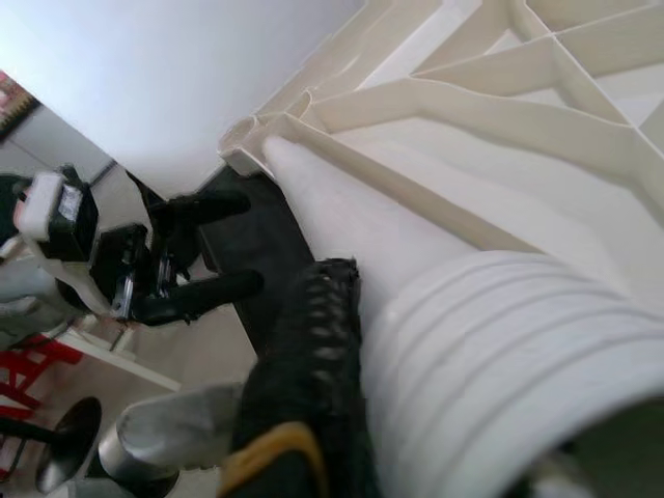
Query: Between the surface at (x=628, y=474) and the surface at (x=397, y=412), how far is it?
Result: 4.5 cm
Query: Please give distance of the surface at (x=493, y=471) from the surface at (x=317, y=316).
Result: 3.8 cm
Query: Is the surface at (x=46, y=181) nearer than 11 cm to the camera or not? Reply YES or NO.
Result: NO
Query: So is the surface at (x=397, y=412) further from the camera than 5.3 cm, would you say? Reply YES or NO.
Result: YES
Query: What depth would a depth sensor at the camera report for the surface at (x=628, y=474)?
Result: 8.1 cm
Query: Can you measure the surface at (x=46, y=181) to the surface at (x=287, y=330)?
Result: 21.6 cm
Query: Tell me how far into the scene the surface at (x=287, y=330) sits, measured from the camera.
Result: 7.4 cm
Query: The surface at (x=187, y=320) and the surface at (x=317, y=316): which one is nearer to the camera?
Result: the surface at (x=317, y=316)
